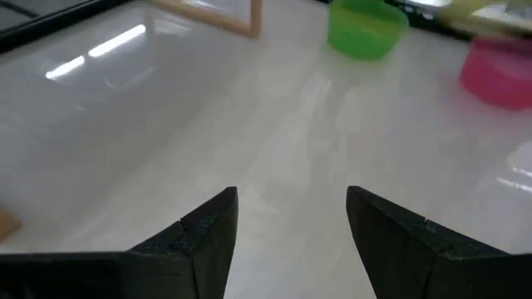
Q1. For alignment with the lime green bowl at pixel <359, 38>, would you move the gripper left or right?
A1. Right.

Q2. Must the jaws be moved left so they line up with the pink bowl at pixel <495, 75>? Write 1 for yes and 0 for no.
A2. 0

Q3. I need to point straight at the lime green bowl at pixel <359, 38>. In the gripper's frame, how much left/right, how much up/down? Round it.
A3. 13 cm right, then 8 cm up.

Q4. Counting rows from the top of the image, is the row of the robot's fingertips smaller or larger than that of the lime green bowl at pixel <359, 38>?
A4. Larger.

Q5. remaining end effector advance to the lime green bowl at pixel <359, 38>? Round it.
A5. 35 cm.

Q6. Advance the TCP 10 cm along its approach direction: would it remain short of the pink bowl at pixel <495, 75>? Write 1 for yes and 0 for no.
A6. 1

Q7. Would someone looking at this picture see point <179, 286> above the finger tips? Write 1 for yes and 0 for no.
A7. 0.

